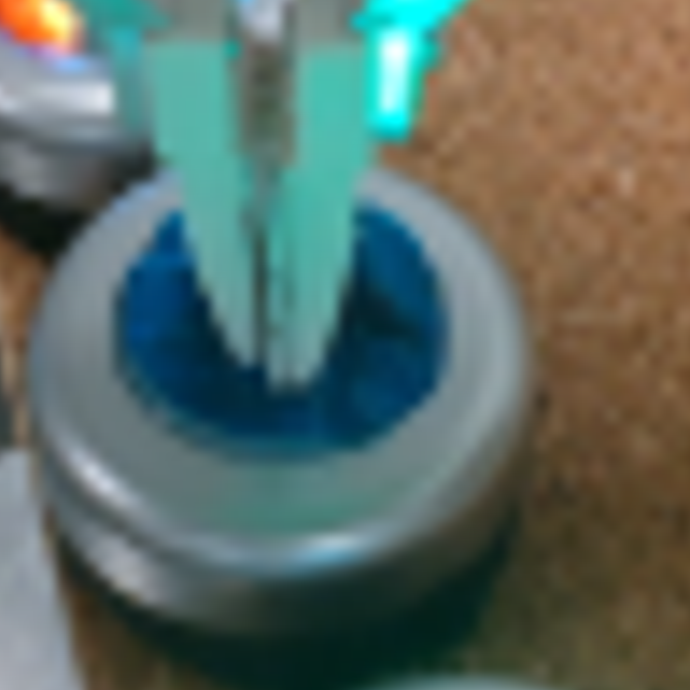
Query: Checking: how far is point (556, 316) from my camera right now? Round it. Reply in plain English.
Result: Looking through the camera, point (556, 316) is about 24 cm away.
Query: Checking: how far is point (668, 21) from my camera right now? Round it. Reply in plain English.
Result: Looking through the camera, point (668, 21) is about 27 cm away.
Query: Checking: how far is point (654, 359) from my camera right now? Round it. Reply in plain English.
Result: Looking through the camera, point (654, 359) is about 23 cm away.
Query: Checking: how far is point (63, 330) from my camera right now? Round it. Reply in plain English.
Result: Looking through the camera, point (63, 330) is about 20 cm away.
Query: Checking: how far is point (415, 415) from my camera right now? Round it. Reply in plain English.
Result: Looking through the camera, point (415, 415) is about 19 cm away.
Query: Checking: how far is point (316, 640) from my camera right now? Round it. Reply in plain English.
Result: Looking through the camera, point (316, 640) is about 19 cm away.
